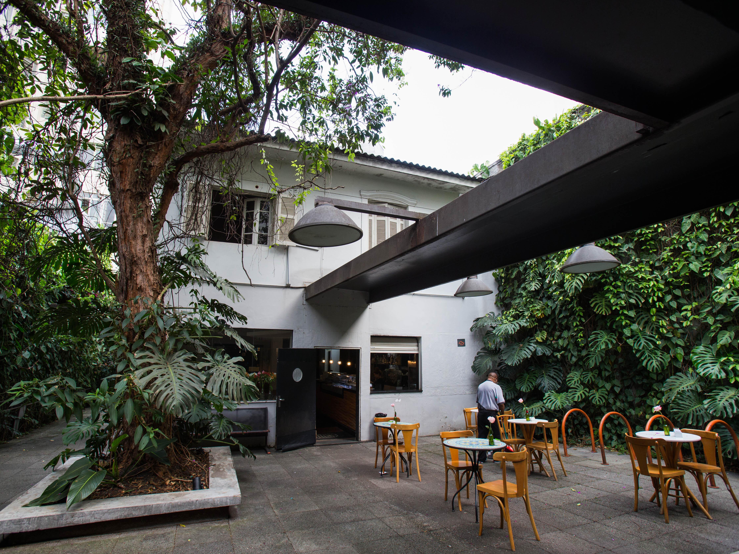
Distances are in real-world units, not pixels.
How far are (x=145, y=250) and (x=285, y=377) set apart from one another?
3.78 metres

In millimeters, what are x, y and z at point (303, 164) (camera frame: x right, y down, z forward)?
(-1297, -2221, 8233)

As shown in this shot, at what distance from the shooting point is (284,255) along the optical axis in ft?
28.2

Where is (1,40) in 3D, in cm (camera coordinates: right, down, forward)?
(-396, -254, 444)

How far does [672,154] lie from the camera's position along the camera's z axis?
9.77 ft

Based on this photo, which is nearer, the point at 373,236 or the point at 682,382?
the point at 682,382

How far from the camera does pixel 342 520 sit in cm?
441

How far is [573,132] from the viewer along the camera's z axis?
3.02m

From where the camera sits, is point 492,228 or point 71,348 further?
point 71,348

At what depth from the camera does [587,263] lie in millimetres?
6361

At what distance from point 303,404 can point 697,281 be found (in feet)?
23.9

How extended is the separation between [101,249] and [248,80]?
359 cm

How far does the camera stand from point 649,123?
2411 mm

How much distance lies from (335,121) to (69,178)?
12.7 feet

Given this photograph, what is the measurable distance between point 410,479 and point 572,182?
4.70 metres

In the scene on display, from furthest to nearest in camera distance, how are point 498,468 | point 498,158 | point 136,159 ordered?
point 498,158 > point 498,468 > point 136,159

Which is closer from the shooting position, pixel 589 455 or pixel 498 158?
pixel 589 455

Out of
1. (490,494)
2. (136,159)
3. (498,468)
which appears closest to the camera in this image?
(490,494)

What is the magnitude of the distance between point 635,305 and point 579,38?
286 inches

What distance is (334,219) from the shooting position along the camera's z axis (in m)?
4.65

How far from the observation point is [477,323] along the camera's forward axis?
10.2 m

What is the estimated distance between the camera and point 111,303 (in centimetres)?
1030

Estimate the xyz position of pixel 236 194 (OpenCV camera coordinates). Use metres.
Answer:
(-2.50, -1.55, 7.80)
